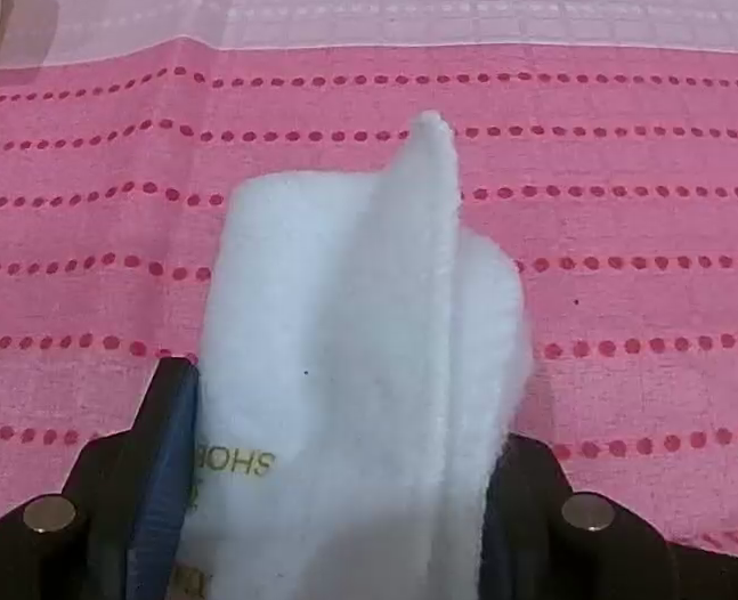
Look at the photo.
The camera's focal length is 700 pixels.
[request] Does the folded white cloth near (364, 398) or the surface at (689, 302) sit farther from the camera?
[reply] the surface at (689, 302)
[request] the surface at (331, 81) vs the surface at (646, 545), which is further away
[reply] the surface at (331, 81)
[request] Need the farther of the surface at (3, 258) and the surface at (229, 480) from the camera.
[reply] the surface at (3, 258)
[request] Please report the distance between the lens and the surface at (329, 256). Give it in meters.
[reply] 0.110 metres
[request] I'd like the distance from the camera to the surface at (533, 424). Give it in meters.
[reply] 0.126 metres
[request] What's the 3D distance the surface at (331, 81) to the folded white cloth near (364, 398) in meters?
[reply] 0.109 metres
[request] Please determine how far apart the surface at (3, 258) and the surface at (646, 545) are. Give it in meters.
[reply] 0.145 metres
